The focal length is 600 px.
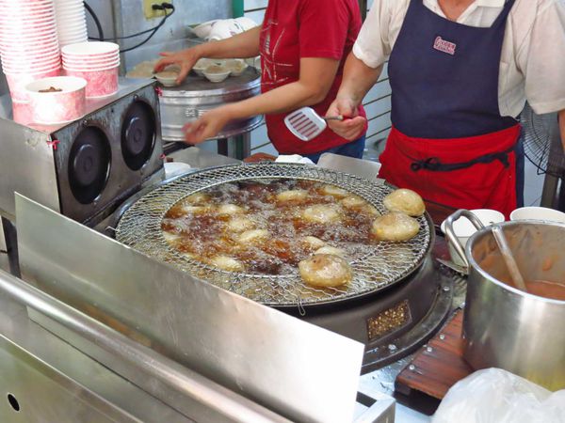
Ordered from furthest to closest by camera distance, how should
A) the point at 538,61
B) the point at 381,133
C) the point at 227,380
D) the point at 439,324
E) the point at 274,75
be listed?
the point at 381,133 → the point at 274,75 → the point at 538,61 → the point at 439,324 → the point at 227,380

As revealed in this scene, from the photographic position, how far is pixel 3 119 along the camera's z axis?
146 centimetres

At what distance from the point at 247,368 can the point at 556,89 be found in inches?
61.5

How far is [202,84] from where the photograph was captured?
324 centimetres

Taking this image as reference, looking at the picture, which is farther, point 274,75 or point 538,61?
point 274,75

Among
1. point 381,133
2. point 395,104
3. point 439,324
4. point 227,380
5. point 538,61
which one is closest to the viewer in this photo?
point 227,380

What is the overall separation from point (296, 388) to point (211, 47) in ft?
8.69

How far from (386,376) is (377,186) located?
2.40ft

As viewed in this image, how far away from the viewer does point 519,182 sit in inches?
96.9

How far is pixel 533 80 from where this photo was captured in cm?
205

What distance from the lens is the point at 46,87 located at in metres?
1.53

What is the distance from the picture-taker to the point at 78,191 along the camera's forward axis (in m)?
1.54

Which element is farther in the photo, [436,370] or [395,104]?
[395,104]

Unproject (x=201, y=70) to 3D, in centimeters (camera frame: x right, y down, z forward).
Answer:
(-45, -78, 332)

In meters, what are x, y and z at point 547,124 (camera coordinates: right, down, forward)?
(1.30, -0.43, 2.92)

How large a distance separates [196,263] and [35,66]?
688mm

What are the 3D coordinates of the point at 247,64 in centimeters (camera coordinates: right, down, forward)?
(-21, -89, 361)

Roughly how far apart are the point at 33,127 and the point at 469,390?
3.66ft

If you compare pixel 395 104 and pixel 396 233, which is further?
pixel 395 104

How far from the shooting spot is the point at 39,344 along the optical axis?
1.40m

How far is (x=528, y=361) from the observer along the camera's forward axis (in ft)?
3.59

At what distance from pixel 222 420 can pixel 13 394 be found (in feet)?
2.37

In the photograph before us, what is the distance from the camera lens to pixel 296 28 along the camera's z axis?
8.90ft
